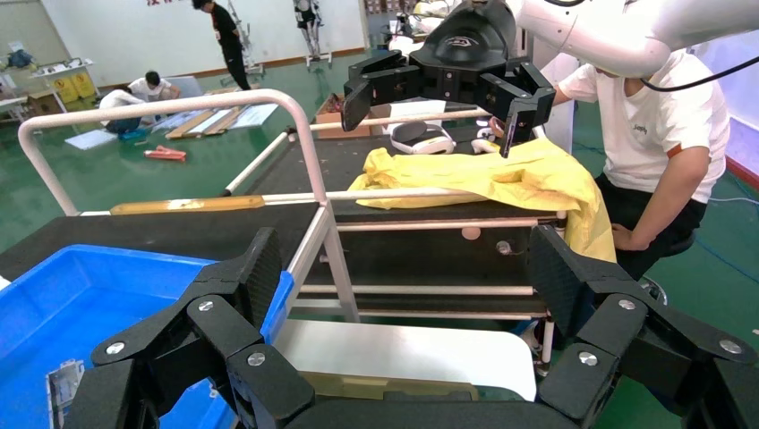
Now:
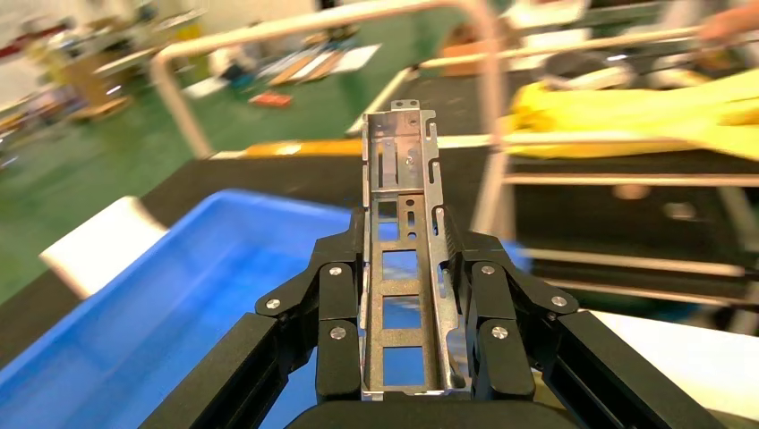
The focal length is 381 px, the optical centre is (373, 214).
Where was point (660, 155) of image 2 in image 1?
[461, 203]
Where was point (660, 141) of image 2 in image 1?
[458, 193]
